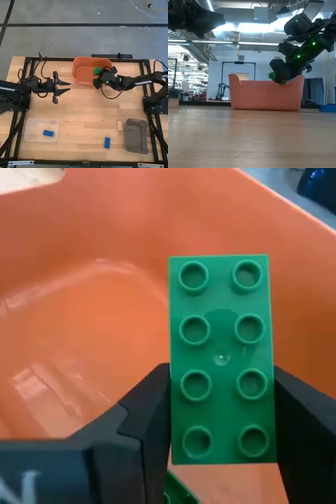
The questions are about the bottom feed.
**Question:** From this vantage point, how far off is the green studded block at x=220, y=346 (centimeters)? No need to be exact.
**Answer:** Roughly 10 centimeters.

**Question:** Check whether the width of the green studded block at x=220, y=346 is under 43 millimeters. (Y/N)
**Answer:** Y.

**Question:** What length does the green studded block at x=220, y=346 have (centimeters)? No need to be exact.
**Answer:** Roughly 7 centimeters.

